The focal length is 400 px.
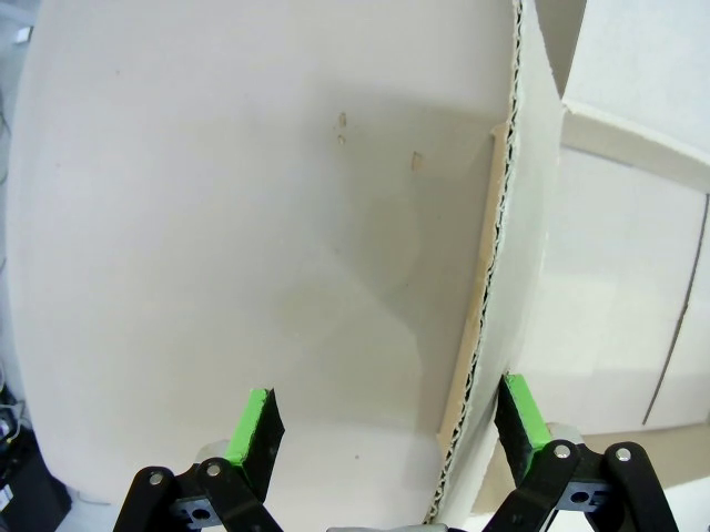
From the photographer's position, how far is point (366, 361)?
305 mm

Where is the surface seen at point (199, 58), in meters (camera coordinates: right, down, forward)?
(-0.116, -0.159, 0.255)

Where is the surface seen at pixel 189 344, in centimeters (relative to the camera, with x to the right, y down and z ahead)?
(-13.4, 5.8, 30.4)

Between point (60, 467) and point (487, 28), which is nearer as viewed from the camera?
point (487, 28)

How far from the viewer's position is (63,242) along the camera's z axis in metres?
0.29

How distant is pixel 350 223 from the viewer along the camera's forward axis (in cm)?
28.1

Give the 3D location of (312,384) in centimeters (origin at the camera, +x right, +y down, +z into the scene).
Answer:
(-3.4, 8.9, 31.0)

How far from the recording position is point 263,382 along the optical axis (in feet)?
1.02

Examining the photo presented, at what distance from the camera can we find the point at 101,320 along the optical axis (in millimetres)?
302

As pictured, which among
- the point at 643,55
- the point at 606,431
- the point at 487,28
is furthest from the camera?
the point at 606,431

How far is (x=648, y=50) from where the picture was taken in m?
0.14

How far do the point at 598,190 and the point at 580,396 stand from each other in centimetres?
17.9

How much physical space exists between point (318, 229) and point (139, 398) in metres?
0.23

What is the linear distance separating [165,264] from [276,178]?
11.0 centimetres

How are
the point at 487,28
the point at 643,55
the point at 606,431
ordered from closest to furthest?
the point at 643,55
the point at 487,28
the point at 606,431

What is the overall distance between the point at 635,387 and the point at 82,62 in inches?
22.74

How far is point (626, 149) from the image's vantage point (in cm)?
21.4

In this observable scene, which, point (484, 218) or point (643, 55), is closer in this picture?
point (643, 55)

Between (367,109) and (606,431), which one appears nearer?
(367,109)

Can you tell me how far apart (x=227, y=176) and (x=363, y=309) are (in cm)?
13.8

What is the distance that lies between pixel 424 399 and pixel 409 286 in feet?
0.32

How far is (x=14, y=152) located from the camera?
0.883ft

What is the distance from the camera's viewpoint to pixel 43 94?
0.846 feet
